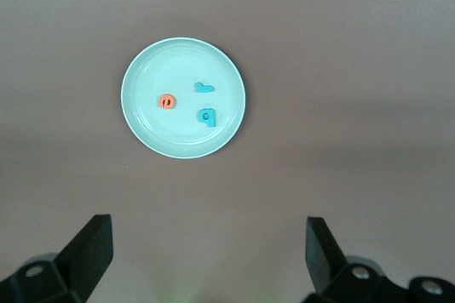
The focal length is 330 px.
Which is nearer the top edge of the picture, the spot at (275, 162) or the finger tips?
the spot at (275, 162)
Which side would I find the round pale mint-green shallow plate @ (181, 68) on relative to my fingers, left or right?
left
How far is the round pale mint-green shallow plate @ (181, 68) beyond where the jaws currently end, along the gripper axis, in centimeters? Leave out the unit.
38.3
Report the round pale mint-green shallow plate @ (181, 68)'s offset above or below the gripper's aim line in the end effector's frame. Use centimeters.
up 7.4
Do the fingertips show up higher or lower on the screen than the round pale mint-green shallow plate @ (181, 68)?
lower
